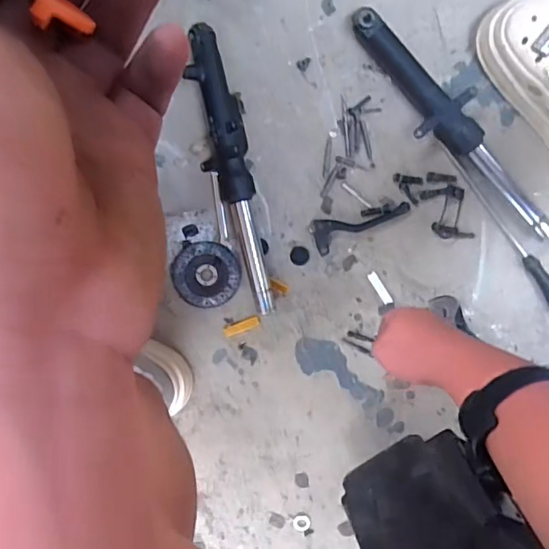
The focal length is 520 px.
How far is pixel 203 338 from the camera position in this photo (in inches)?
27.42

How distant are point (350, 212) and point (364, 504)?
35.5cm

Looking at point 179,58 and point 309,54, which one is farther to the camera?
point 309,54

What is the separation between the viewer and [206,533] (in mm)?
717

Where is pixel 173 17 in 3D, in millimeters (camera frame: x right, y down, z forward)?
(-125, -319, 647)

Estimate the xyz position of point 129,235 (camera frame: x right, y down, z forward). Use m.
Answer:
(-0.039, -0.010, 0.139)

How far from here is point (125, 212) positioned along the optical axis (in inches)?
5.70

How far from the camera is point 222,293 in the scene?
692 mm

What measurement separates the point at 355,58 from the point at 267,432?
19.91 inches

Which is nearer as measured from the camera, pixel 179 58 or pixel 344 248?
pixel 179 58

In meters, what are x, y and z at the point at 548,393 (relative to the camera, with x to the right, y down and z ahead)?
(0.170, 0.074, 0.323)

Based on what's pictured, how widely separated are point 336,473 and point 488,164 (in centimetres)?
45.1

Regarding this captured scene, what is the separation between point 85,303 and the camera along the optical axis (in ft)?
0.395

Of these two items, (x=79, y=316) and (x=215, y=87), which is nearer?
(x=79, y=316)

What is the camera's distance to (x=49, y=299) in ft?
0.367

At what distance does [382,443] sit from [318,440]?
86mm

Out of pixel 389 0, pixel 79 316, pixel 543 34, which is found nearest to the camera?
pixel 79 316

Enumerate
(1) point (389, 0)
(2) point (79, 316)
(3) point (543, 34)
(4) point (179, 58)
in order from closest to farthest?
(2) point (79, 316), (4) point (179, 58), (3) point (543, 34), (1) point (389, 0)

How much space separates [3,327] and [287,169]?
595mm

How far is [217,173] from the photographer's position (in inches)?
26.69

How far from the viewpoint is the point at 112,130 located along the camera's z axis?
0.164m

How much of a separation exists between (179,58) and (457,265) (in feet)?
1.912

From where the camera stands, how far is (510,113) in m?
0.660
